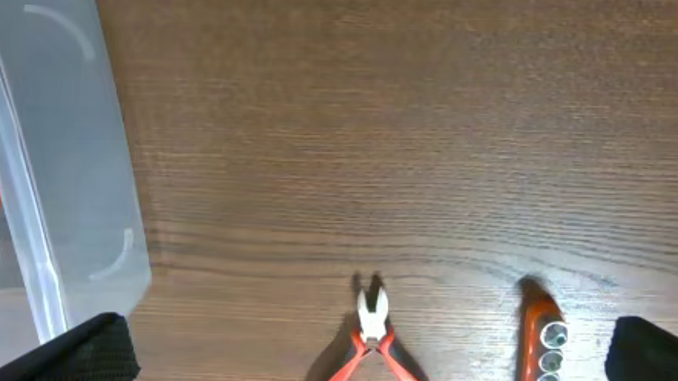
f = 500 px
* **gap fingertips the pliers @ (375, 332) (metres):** 0.190
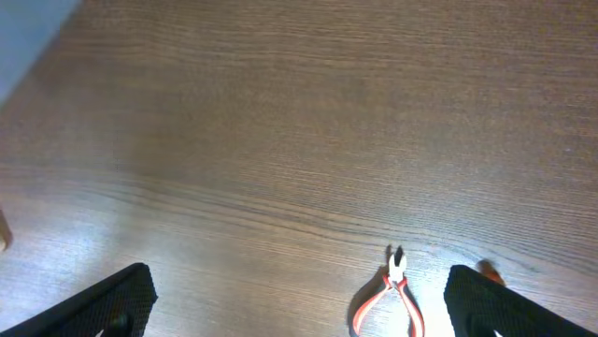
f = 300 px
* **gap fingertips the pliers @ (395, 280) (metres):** 0.256
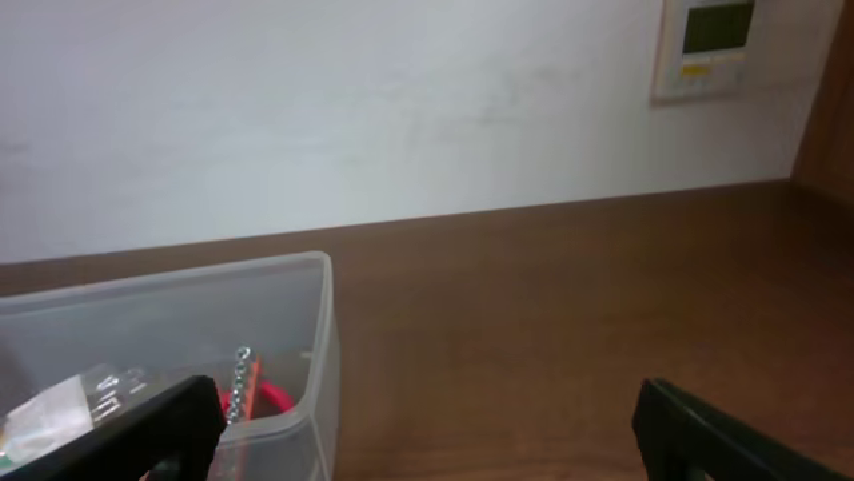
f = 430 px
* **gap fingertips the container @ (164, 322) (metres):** 0.382
